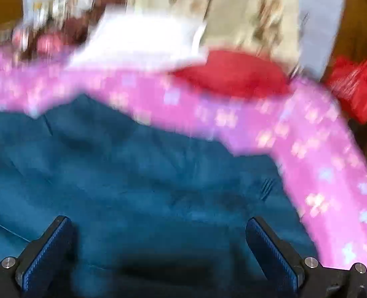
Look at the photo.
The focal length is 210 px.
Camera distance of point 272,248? 3.2 in
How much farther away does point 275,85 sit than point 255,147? 8.6 in
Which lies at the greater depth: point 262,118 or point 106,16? point 106,16
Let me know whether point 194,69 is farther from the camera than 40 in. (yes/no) no
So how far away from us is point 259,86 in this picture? 22.1 in
